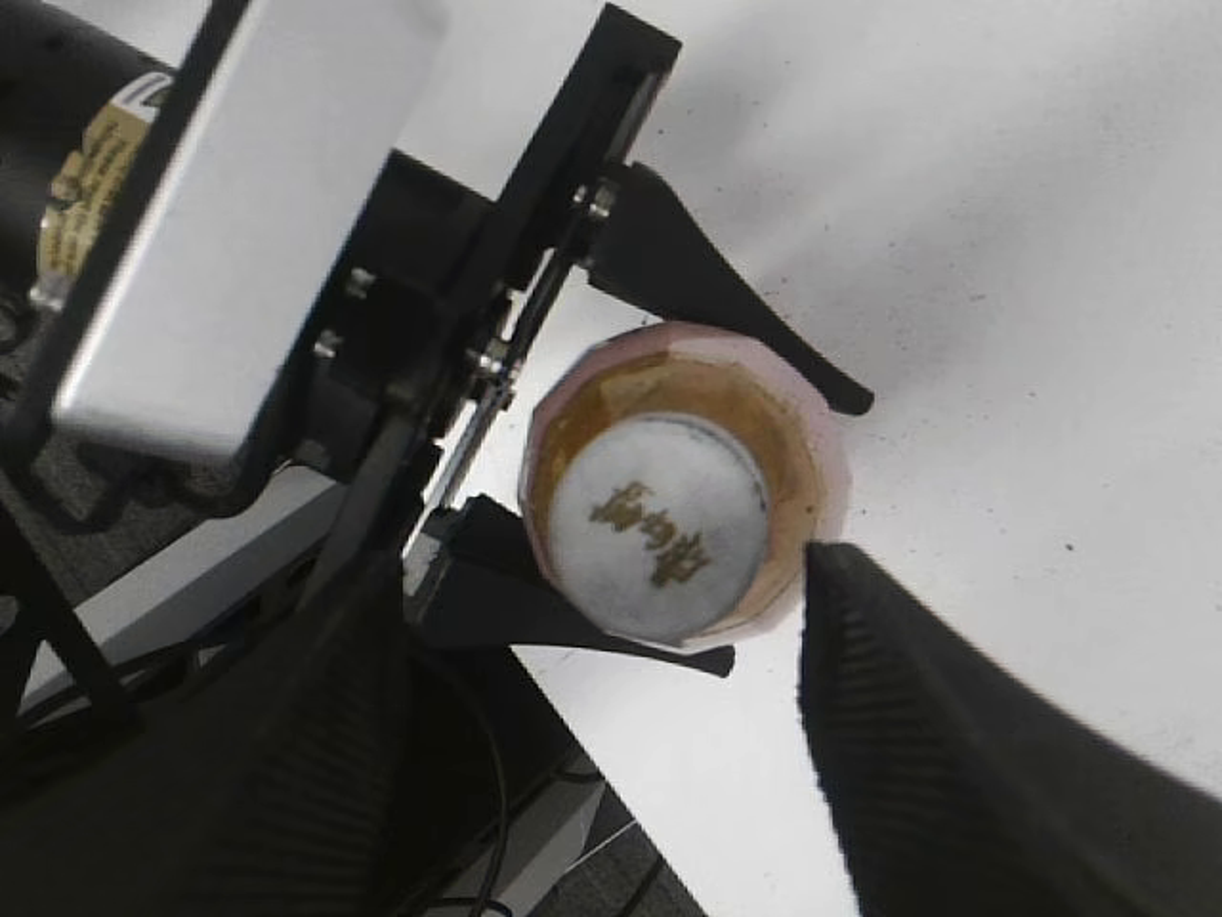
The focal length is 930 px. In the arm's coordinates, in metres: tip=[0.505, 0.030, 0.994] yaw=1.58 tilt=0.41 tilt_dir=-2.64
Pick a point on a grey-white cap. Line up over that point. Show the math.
Grey-white cap: at (659, 526)
Spot straight below the gripper: (611, 612)
Error right in the image ~ 0.006 m
Error up in the image ~ 0.012 m
Image right, in the arm's axes = (cos(yaw), sin(yaw)) = (cos(1.58), sin(1.58)) = (-0.009, 1.000)
Image up, in the arm's axes = (-sin(yaw), cos(yaw)) = (-1.000, -0.009)
Move = error right * image right + error up * image up = 0.006 * (-0.009, 1.000) + 0.012 * (-1.000, -0.009) = (-0.012, 0.006) m
New position = tip + move = (0.505, 0.030) + (-0.012, 0.006) = (0.493, 0.036) m
Length of the move = sqrt((-0.012)**2 + 0.006**2) = 0.013 m
Already lined up (within 0.02 m)? 0.013 < 0.02, so yes
